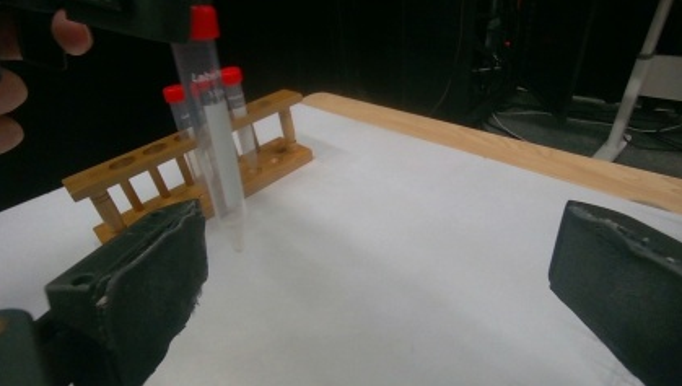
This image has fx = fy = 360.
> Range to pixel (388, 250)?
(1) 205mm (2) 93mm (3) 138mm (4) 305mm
4
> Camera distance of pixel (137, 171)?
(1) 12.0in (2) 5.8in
1
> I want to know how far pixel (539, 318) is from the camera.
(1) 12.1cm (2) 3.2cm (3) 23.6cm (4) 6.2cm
3
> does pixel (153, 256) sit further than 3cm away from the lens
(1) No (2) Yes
2
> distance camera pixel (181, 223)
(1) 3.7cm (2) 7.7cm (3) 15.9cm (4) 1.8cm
2
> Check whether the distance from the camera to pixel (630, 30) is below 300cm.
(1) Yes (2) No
1
